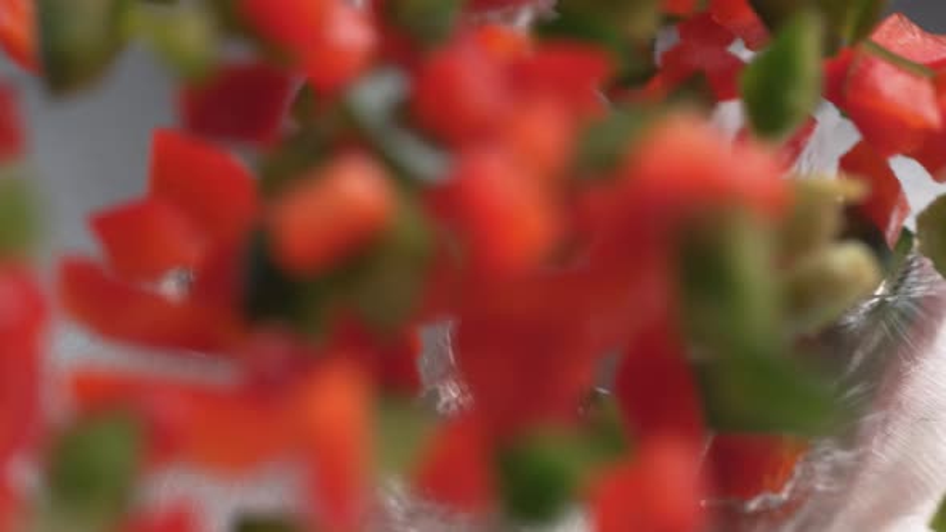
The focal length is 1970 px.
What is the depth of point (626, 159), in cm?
13.6
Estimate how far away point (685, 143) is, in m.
0.134
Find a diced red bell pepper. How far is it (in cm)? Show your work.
Pixel: (198, 419)
Edge pixels: (71, 388), (299, 444)
Apparent size = sqrt((299 - 71)**2 + (444 - 388)**2) = 235 px
Actual size ~ 1.6 cm
Depth = focal length * actual size / apparent size = 1970 * 1.6 / 235 = 13.4 cm
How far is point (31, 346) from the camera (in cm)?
13.5
